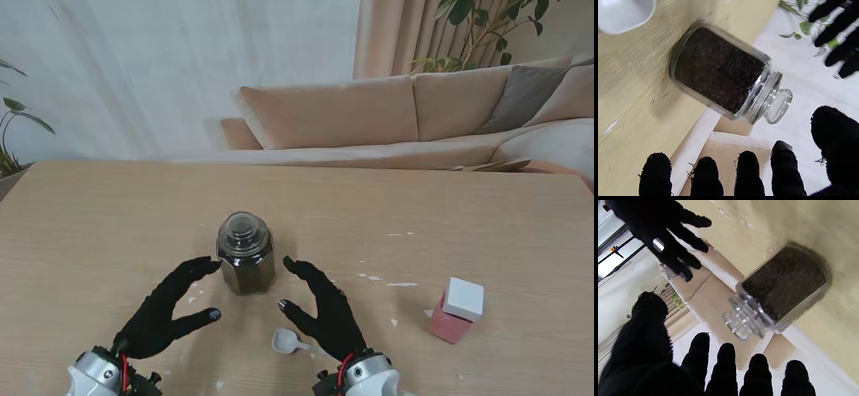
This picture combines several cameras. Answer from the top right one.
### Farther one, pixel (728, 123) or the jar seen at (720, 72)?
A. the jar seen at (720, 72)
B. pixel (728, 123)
B

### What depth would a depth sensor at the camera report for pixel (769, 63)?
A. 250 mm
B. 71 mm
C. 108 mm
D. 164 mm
A

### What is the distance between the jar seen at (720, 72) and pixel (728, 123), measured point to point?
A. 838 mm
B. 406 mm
B

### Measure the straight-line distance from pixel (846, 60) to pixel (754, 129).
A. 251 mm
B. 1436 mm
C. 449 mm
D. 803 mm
C

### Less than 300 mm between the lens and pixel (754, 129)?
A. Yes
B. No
B

